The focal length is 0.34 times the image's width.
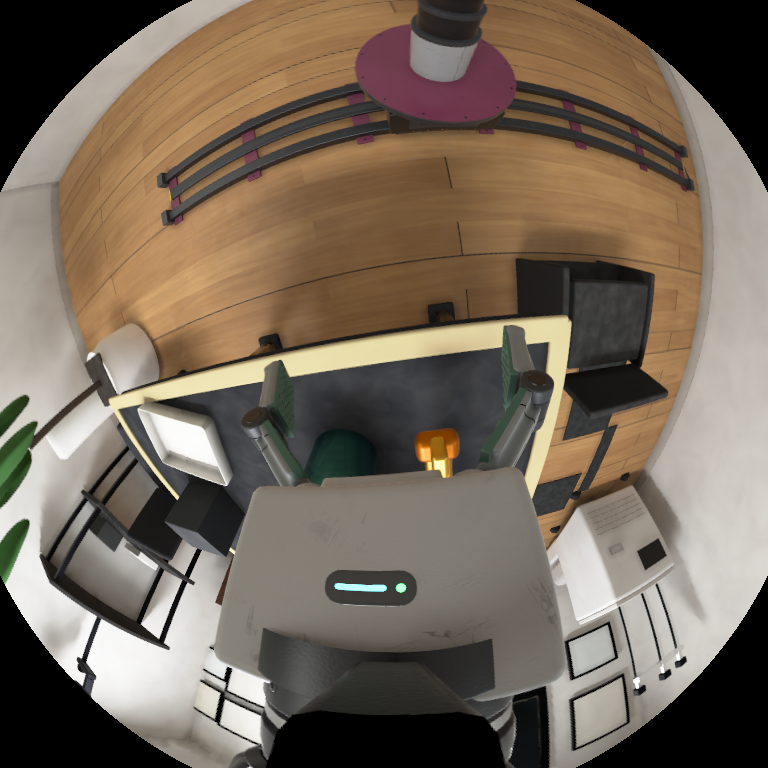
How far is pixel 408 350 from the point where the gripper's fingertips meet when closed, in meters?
0.11

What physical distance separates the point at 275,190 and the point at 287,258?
0.954 feet

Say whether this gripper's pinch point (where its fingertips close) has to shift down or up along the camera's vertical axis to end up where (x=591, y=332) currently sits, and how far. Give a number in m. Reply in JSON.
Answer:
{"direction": "up", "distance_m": 0.140}

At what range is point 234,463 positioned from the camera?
1.267 feet

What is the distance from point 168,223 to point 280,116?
0.67 m

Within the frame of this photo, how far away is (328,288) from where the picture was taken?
0.93m

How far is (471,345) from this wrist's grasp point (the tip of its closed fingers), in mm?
130

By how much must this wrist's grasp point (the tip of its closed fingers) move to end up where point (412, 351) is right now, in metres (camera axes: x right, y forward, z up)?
(0.024, 0.103, 0.016)

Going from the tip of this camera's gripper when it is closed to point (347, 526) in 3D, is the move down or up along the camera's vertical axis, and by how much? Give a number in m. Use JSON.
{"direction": "down", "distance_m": 0.050}

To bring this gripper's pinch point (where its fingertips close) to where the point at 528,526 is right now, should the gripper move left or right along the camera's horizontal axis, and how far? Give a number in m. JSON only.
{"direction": "right", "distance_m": 0.027}

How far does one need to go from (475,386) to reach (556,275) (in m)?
0.56

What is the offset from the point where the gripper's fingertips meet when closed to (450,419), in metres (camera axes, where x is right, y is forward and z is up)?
(0.077, 0.153, -0.060)

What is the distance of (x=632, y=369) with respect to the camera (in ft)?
2.06

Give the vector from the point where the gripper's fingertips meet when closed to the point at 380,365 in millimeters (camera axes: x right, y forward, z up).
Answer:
(-8, 122, 3)

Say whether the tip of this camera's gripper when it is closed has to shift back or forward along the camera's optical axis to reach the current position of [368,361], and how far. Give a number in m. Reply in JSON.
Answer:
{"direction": "forward", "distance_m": 0.112}

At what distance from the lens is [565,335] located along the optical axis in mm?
237

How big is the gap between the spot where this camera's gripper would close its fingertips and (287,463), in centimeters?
9.2

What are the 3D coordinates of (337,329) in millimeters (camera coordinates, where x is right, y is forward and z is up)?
(-186, 1008, 218)

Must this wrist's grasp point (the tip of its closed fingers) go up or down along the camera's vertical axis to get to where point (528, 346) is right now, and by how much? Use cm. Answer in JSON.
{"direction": "up", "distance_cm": 2.5}

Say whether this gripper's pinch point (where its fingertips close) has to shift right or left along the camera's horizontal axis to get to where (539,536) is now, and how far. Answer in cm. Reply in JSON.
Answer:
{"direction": "right", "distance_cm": 2.9}
